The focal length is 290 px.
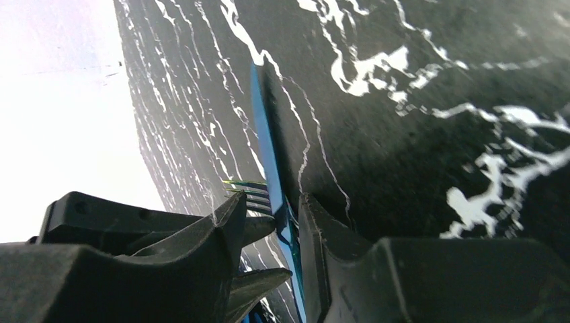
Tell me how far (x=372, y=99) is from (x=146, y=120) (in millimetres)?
559

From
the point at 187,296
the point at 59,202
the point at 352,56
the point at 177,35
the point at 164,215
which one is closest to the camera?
the point at 187,296

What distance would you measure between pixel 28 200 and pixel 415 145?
101.8cm

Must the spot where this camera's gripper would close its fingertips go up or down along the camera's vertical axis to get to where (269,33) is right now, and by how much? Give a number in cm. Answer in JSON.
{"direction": "up", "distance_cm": 7.6}

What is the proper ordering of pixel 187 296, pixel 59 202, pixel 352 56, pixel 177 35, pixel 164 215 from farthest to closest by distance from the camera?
pixel 177 35
pixel 164 215
pixel 59 202
pixel 352 56
pixel 187 296

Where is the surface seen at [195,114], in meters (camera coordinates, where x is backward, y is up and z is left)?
(-0.269, 0.046, 0.083)

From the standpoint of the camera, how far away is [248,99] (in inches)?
6.70

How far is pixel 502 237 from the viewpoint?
7.5cm

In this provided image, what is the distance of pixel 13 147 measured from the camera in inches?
24.74

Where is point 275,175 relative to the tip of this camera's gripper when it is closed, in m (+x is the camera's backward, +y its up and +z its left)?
(-0.018, 0.011, -0.002)

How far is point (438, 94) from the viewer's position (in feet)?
0.251

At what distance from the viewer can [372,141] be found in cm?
10.1

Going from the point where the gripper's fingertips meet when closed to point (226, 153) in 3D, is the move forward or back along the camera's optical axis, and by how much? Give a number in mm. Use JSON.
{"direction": "forward", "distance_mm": 86}

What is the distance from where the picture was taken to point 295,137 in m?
0.142

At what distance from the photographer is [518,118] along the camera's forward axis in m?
0.063

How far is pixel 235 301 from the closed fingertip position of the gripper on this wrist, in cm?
6.6

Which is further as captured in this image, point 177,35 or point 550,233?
point 177,35

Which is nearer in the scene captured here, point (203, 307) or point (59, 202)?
point (203, 307)

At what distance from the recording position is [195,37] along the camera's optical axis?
0.205 metres

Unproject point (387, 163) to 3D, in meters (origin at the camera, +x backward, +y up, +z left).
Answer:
(-0.099, 0.000, -0.035)

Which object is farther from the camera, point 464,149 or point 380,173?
point 380,173

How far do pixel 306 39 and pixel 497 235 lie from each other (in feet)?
0.292

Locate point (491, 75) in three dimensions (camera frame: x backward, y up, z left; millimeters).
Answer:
(-65, 20, -46)

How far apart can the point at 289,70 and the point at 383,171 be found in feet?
0.196

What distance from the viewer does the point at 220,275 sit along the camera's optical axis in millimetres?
96

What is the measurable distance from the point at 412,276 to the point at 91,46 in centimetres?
63.0

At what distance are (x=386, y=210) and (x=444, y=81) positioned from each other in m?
0.051
